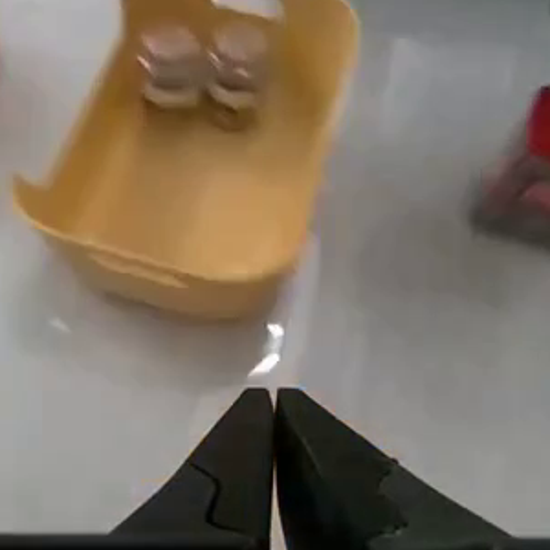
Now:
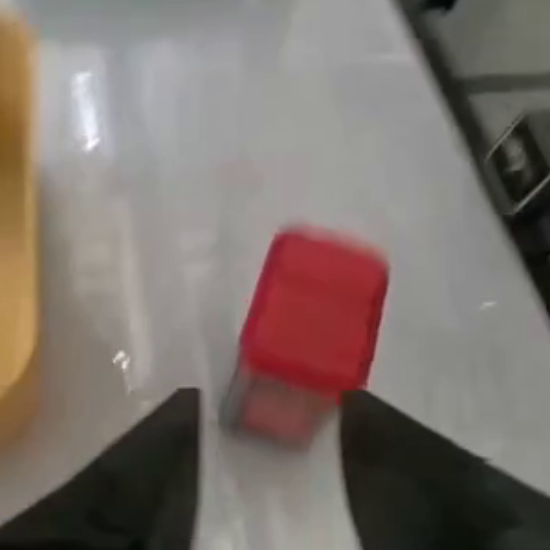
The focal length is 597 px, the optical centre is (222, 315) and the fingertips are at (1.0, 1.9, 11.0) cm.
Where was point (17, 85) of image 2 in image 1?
[331, 58]
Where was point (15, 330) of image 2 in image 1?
[264, 242]
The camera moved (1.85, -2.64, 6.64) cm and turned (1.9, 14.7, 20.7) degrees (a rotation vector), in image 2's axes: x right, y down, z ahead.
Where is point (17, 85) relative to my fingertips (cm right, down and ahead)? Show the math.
In image 1: (331, 58)
Lens distortion: small
Without the rotation = (331, 58) rotated by (-1.9, -14.7, -20.7) degrees = (86, 85)
Parallax in x = 86 - 17 = 69 px
Pixels from centre = 86 - 222 = -136 px
Depth = (focal length × move right - pixels from centre × move ahead) / parallax = (597 × 1.85 - (-136) × 6.64) / 69 = (1104.45 - (-903.04)) / 69 = 2007.49 / 69 = 29.1 cm
Right of the camera = (x - centre x) × depth / focal length = (17 - 222) × 29.1 / 597 = -10.0 cm
Down from the camera = (y - centre y) × depth / focal length = (85 - 315) × 29.1 / 597 = -11.2 cm
From the fingertips = (right, down, depth) - fingertips = (-10.0, -11.2, 29.1) - (1.0, 1.9, 11.0) = (-11.0, -13.1, 18.1) cm
Is that point where the fingertips would close? no
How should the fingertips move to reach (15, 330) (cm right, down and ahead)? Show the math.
In image 1: (264, 242)
Lens distortion: small
Without the rotation = (264, 242) rotated by (-1.9, -14.7, -20.7) degrees = (87, 278)
Parallax in x = 87 - 15 = 72 px
Pixels from centre = 87 - 222 = -135 px
Depth = (focal length × move right - pixels from centre × move ahead) / parallax = (597 × 1.85 - (-135) × 6.64) / 72 = (1104.45 - (-896.4)) / 72 = 2000.85 / 72 = 27.8 cm
Right of the camera = (x - centre x) × depth / focal length = (15 - 222) × 27.8 / 597 = -9.6 cm
Down from the camera = (y - centre y) × depth / focal length = (330 - 315) × 27.8 / 597 = 0.7 cm
From the fingertips = (right, down, depth) - fingertips = (-9.6, 0.7, 27.8) - (1.0, 1.9, 11.0) = (-10.6, -1.2, 16.8) cm
Is that point where the fingertips would close? no
